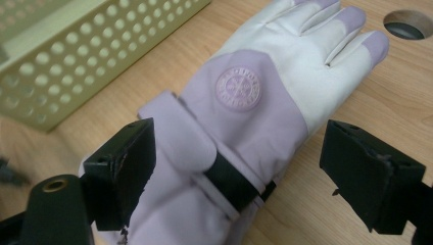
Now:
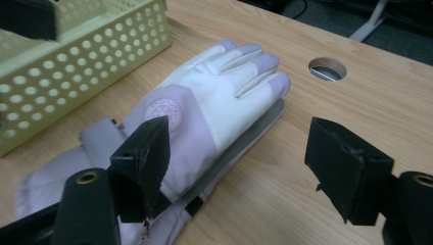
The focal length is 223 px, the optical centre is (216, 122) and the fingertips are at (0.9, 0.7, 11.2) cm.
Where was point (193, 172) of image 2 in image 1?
[282, 159]
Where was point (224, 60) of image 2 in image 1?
[301, 16]
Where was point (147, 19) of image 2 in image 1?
out of view
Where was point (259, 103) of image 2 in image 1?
[357, 72]
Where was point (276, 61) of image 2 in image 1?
[363, 16]
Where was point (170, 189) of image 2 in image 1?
[258, 179]
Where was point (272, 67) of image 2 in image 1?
[360, 24]
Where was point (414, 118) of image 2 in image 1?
out of view
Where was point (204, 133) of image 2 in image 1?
[290, 110]
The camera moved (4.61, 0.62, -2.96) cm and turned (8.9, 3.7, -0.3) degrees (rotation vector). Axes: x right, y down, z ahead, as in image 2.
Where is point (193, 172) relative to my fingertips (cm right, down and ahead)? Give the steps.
Same point in image 1: (282, 159)
Lens distortion: small
With the camera's turn undone = (282, 159) rotated by (-8.9, -3.7, 0.3) degrees = (269, 195)
Shift in x = 269 - 193 = 76 px
Pixels from centre = 269 - 216 = 53 px
Depth = (focal length × move right - pixels from centre × move ahead) / shift = (223 × 4.61 - 53 × (-2.96)) / 76 = (1028.03 - (-156.88)) / 76 = 1184.91 / 76 = 15.6 cm
Right of the camera = (x - centre x) × depth / focal length = (193 - 216) × 15.6 / 223 = -1.6 cm
Down from the camera = (y - centre y) × depth / focal length = (172 - 122) × 15.6 / 223 = 3.5 cm
Offset = (right, down, depth) - fingertips = (-1.6, 3.5, 15.6) - (0.9, 0.7, 11.2) = (-2.5, 2.8, 4.4) cm
Would the fingertips close on that exact spot? no
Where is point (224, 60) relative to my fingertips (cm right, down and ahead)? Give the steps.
Same point in image 1: (301, 16)
Lens distortion: small
With the camera's turn undone = (301, 16) rotated by (-8.9, -3.7, 0.3) degrees = (281, 58)
Shift in x = 281 - 224 = 57 px
Pixels from centre = 281 - 216 = 65 px
Depth = (focal length × move right - pixels from centre × move ahead) / shift = (223 × 4.61 - 65 × (-2.96)) / 57 = (1028.03 - (-192.4)) / 57 = 1220.43 / 57 = 21.4 cm
Right of the camera = (x - centre x) × depth / focal length = (224 - 216) × 21.4 / 223 = 0.8 cm
Down from the camera = (y - centre y) × depth / focal length = (60 - 122) × 21.4 / 223 = -5.9 cm
Offset = (right, down, depth) - fingertips = (0.8, -5.9, 21.4) - (0.9, 0.7, 11.2) = (-0.1, -6.6, 10.2) cm
Would the fingertips close on that exact spot? no
